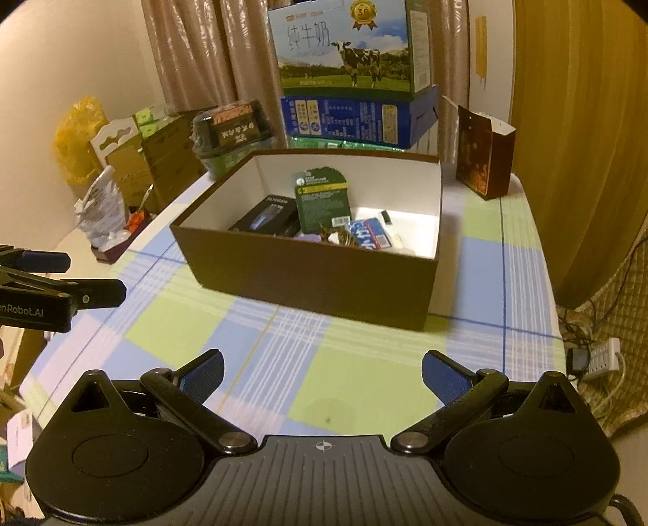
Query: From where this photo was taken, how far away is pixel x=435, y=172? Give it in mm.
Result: 430mm
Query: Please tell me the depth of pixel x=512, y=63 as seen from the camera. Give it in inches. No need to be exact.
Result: 16in
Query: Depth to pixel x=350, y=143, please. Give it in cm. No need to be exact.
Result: 54cm
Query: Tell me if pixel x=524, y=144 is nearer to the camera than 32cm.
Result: No
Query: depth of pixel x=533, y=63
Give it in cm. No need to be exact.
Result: 38cm
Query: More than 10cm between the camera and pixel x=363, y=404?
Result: Yes
